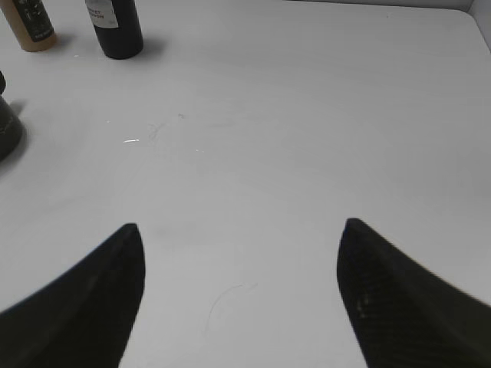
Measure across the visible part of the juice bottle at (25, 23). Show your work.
Physical size ≈ 5.2 cm
Endpoints: (12, 30), (47, 13)
Size in the image = √((47 - 12)² + (30 - 13)²) = 39 px
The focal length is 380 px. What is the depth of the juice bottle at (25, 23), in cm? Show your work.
Distance = focal length × physical size / size in the image = 380 × 5.2 / 39 = 50.7 cm
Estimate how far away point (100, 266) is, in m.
0.090
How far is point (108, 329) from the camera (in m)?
0.091
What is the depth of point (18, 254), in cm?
34.2
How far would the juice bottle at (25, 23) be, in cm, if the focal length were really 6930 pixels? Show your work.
Distance = focal length × physical size / size in the image = 6930 × 5.2 / 39 = 924.0 cm
